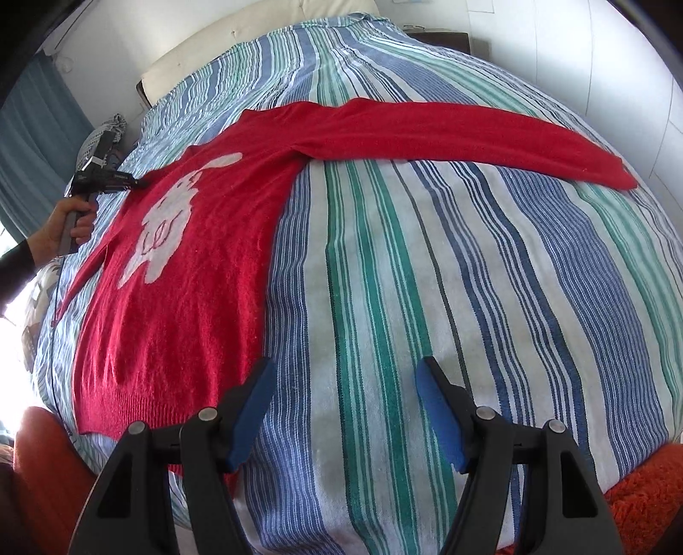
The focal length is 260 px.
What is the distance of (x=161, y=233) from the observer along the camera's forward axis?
248mm

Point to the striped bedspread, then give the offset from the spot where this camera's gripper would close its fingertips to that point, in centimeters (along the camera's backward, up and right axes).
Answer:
(427,278), offset (-0.3, 4.5, 4.2)

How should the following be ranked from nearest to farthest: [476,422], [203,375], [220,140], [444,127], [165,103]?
1. [476,422]
2. [203,375]
3. [444,127]
4. [220,140]
5. [165,103]

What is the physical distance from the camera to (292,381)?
12.8 centimetres

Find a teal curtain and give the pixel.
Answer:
[30,127]

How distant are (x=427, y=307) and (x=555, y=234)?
95 mm

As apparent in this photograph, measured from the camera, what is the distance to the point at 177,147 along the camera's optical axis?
0.496 m

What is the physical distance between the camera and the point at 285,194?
203 millimetres

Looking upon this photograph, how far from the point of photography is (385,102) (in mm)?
245

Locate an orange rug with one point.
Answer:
(649, 495)

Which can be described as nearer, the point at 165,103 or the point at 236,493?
the point at 236,493

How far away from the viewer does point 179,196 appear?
0.934ft

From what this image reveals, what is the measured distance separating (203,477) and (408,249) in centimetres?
14.0

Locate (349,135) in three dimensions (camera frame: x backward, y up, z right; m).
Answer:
(-0.217, 0.149, 0.005)

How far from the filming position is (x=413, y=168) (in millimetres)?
178

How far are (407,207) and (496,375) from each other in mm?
113

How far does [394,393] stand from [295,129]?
29.2cm

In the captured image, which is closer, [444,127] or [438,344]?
[438,344]

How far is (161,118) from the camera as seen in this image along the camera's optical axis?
1.005 m

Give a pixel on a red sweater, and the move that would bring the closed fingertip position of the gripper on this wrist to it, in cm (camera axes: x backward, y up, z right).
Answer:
[205, 238], offset (-6.9, 8.4, -11.9)

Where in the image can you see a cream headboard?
(239,38)

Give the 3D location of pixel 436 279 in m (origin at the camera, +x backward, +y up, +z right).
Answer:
(-0.130, 0.008, 0.048)
